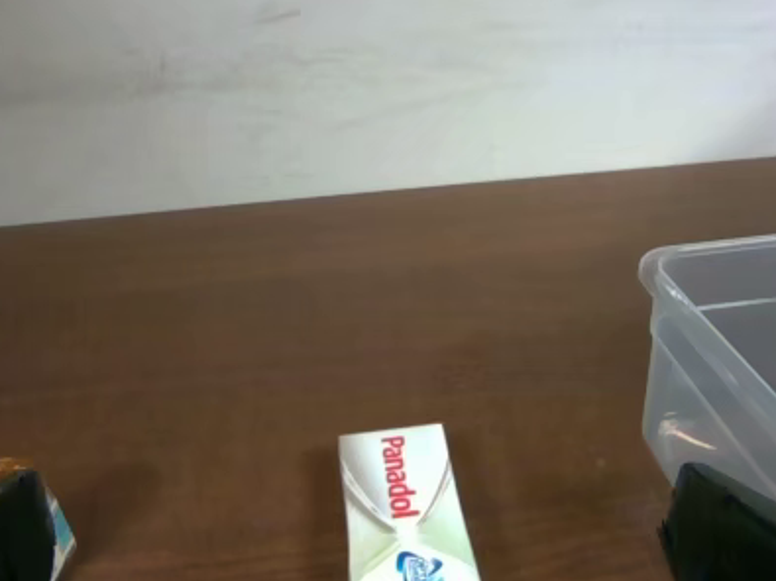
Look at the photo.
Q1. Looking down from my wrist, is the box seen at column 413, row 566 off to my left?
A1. no

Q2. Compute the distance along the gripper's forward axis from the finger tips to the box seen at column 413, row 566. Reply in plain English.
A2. The approach depth from the fingertips to the box seen at column 413, row 566 is about 96 mm.

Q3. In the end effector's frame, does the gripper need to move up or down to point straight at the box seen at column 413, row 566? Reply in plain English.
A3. In the gripper frame, pointing straight at the box seen at column 413, row 566 requires the gripper to move down.

